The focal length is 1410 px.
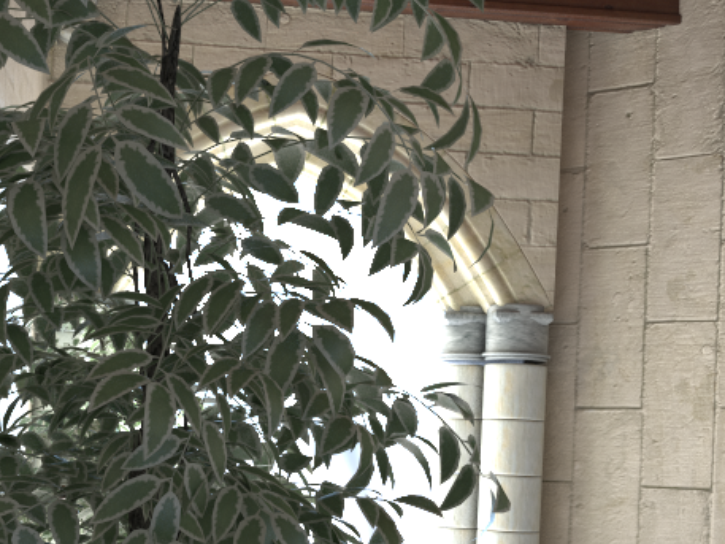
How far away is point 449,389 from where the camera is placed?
5.99m

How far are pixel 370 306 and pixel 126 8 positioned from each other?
16.0ft

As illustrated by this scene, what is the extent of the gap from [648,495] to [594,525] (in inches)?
10.8

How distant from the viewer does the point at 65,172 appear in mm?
1165

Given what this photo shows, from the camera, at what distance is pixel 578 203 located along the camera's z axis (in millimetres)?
6171

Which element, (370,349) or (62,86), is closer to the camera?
(62,86)

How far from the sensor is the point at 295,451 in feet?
5.57

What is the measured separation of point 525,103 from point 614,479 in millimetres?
1608

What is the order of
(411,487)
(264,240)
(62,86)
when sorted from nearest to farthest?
(62,86) < (264,240) < (411,487)

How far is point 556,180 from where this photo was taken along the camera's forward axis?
19.7 feet

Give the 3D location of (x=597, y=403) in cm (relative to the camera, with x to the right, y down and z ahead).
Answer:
(99, 56, 597)

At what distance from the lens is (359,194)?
6053mm

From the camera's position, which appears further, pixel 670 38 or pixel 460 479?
pixel 670 38

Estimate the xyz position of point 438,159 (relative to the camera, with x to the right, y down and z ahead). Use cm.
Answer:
(7, -11, 138)

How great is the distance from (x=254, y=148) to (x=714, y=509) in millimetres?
2396

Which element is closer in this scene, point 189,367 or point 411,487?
point 189,367

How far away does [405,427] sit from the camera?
4.95 feet

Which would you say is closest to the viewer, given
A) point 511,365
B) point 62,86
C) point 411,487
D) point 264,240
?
point 62,86

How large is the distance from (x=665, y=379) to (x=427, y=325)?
2.14 m

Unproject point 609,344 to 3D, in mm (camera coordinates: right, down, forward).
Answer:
(1038, 310, 5977)

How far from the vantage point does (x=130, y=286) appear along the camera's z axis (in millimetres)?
5936

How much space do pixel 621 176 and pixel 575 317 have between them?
62 cm

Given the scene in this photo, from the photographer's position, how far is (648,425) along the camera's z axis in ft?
19.1
